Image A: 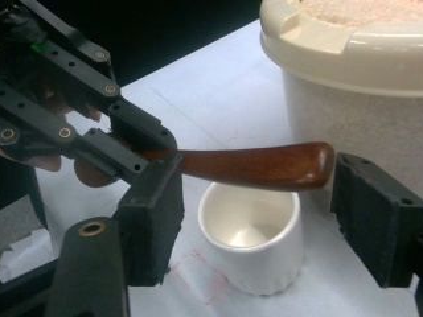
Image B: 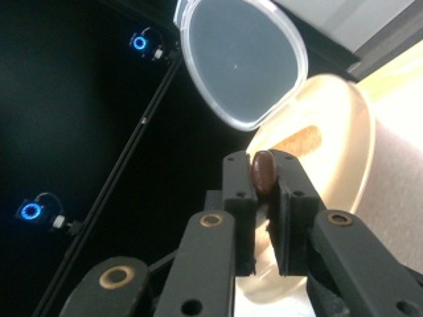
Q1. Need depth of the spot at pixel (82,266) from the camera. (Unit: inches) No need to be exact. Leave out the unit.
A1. 44

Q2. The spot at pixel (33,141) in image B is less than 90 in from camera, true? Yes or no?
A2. Yes

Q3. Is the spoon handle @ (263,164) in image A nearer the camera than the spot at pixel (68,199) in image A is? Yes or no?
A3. Yes

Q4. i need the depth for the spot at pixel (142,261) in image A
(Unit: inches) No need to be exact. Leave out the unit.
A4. 3

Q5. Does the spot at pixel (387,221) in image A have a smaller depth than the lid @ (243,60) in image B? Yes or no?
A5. Yes

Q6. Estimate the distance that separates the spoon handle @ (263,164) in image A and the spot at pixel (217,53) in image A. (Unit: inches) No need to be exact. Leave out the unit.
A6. 18

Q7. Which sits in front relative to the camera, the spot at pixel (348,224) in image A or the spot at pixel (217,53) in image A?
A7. spot at pixel (348,224) in image A

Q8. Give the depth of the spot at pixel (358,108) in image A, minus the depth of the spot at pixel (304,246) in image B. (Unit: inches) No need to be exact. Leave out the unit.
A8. 3

